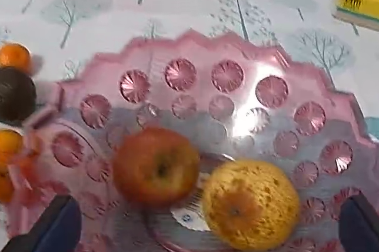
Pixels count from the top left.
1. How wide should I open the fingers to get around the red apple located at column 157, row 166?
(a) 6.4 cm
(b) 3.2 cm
(a)
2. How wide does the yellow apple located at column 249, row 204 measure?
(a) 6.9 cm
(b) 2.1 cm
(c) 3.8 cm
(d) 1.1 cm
(a)
